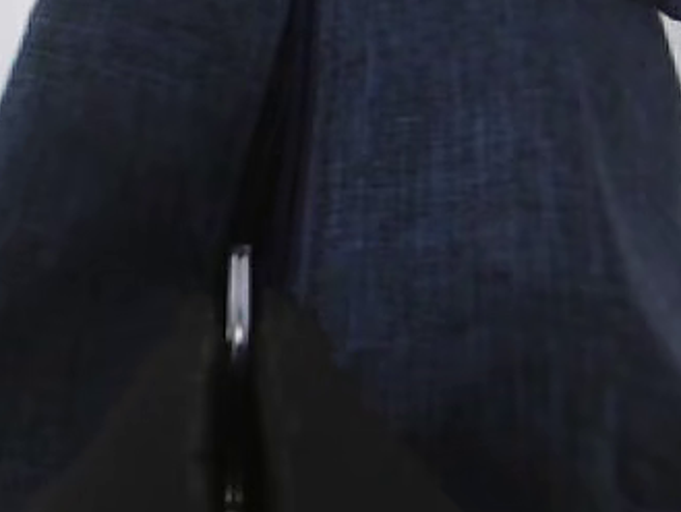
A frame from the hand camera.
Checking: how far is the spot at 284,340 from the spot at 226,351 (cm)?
0.6 centimeters.

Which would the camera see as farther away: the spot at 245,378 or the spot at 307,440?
The spot at 245,378.

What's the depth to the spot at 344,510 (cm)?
7.8 centimeters.

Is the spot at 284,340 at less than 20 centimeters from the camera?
Yes.

